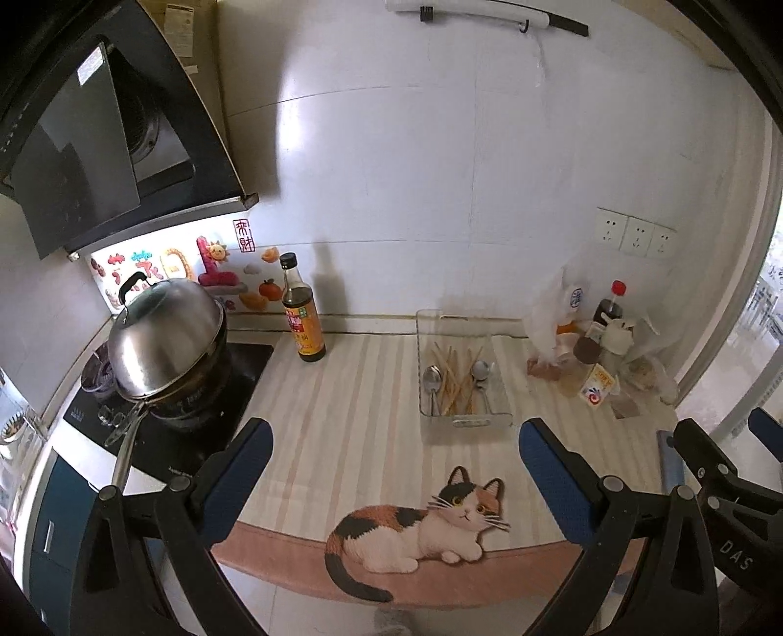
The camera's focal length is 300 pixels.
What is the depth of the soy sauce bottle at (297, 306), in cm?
59.0
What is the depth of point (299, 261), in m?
0.61
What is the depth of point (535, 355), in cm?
61.2
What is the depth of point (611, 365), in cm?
47.4
